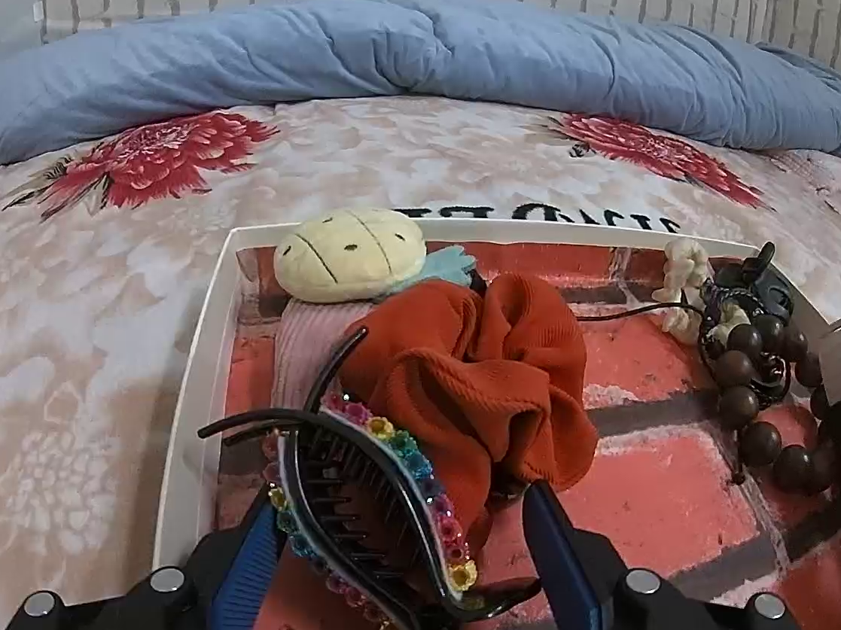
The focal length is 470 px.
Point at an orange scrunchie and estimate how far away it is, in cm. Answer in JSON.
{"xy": [480, 375], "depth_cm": 11.7}
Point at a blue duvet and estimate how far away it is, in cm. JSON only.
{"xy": [668, 77], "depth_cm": 50.5}
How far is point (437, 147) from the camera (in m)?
0.378
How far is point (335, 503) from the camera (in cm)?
10.7
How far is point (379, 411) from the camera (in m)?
0.121
